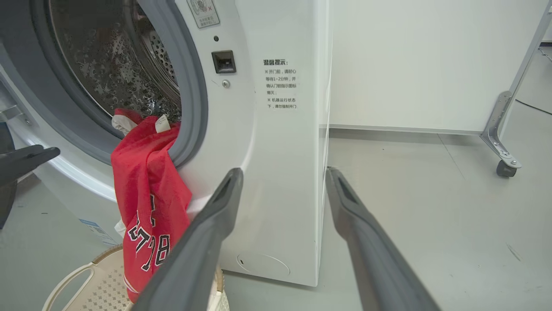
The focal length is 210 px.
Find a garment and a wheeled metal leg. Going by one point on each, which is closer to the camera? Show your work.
Garment: at (152, 192), depth ≈ 34.3 cm
Wheeled metal leg: at (509, 164), depth ≈ 63.6 cm
Comparison: 34.3 < 63.6
Closer to the camera: garment
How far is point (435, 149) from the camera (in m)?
0.826
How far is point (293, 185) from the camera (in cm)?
27.5
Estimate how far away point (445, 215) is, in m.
0.588
